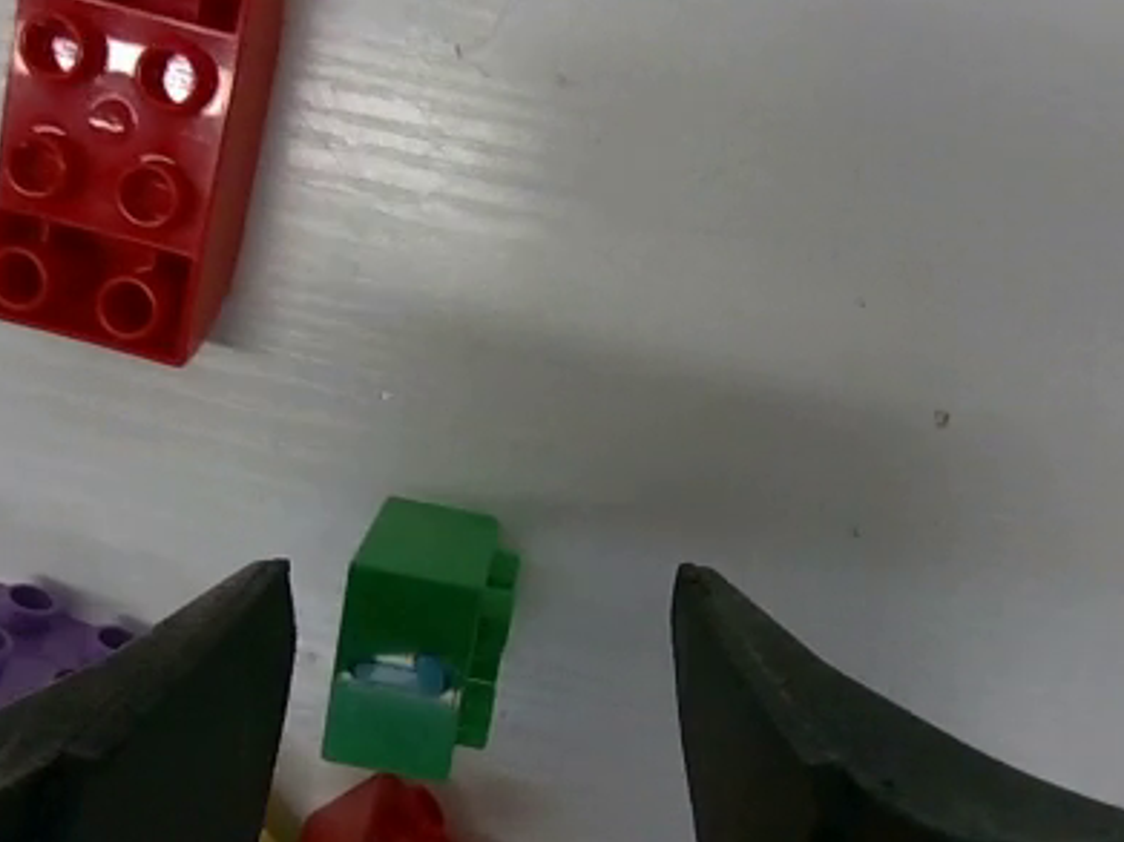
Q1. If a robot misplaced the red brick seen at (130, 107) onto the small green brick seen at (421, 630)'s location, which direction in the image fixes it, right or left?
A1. left

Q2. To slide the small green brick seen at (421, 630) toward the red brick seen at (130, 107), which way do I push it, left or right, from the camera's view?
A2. left

